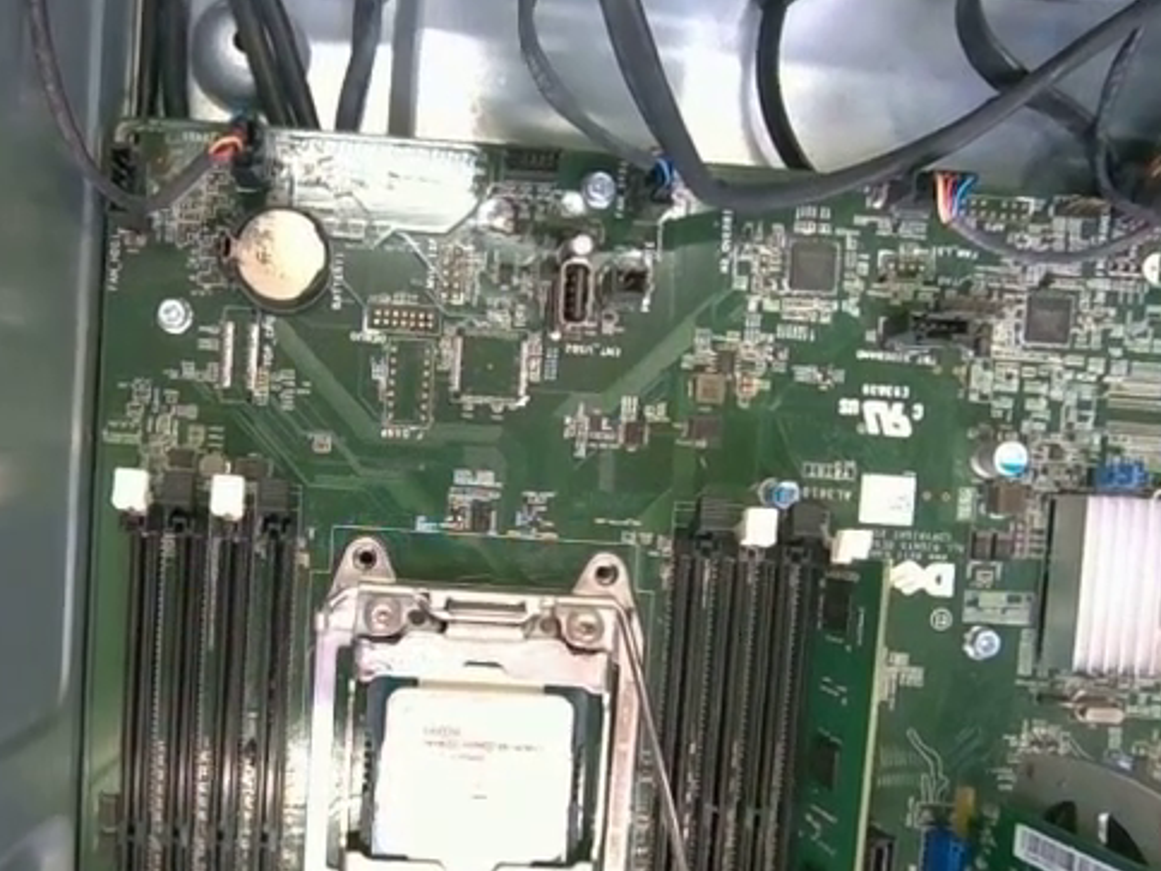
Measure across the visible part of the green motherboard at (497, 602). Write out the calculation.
Actual size ≈ 22.8 cm
Edge pixels: (92, 602), (1042, 602)
Size in the image = 1042 - 92 = 950 px
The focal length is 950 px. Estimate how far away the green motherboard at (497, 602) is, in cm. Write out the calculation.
Distance = focal length · actual size / size in the image = 950 · 22.8 / 950 = 22.8 cm
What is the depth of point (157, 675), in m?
0.220
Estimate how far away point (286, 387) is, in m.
0.219
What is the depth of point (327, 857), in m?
0.224
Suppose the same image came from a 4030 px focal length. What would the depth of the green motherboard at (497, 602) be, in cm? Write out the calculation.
Distance = focal length · actual size / size in the image = 4030 · 22.8 / 950 = 96.7 cm
